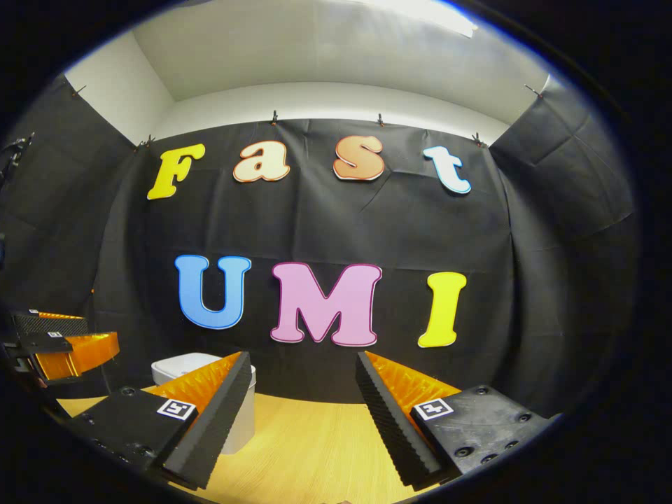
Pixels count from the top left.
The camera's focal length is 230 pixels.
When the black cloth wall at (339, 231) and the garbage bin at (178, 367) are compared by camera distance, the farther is the black cloth wall.
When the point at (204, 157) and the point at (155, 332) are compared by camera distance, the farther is the point at (204, 157).
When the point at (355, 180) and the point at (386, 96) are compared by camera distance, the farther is the point at (386, 96).
